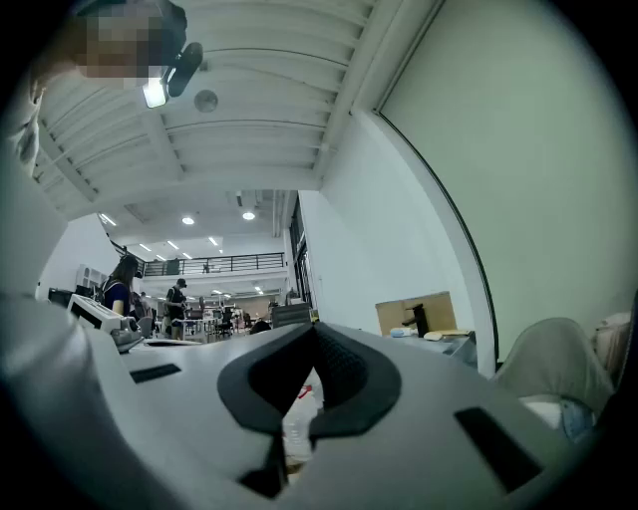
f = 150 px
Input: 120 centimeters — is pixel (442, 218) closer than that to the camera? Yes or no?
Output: Yes
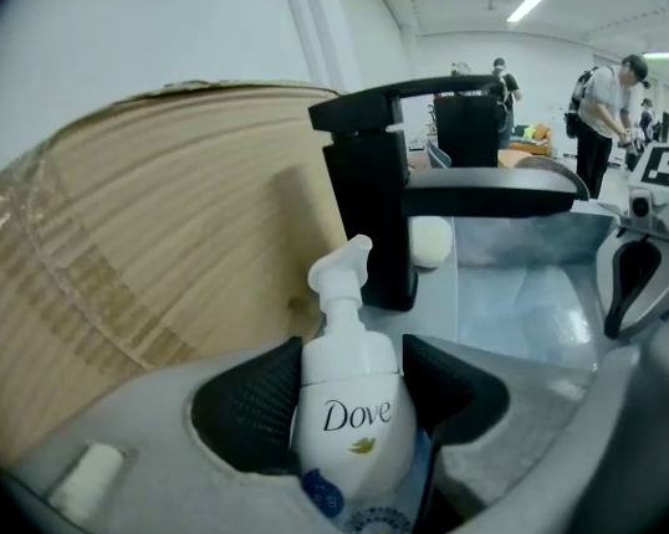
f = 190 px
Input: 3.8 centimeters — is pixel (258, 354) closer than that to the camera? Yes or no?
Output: No
